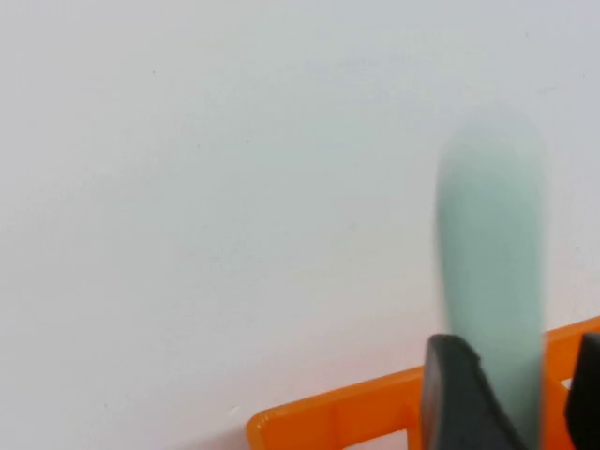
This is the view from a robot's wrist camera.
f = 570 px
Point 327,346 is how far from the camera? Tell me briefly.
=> Approximately 27.5 cm.
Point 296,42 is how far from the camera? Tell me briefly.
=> Approximately 23.1 cm.
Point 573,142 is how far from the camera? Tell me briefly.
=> Approximately 28.9 cm.
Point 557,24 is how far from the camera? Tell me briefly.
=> Approximately 27.0 cm.
